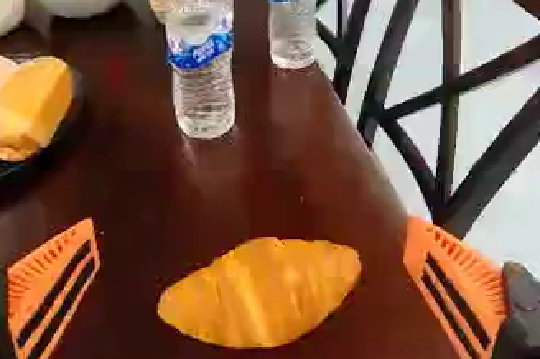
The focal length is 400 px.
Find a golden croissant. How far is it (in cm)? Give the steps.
Position in the image: (262, 295)
Edge pixels: (185, 333), (353, 249)
Span in pixels = sqrt((353 - 185)^2 + (333 - 249)^2) = 188 px
Actual span: about 13.0 cm
Distance = focal length * actual span / span in pixels = 400 * 13.0 / 188 = 27.7 cm
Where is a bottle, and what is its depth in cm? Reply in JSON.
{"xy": [200, 10], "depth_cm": 34.5}
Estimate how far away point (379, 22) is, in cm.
210.0
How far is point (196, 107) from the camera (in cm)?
40.0
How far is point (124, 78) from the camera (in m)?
0.523
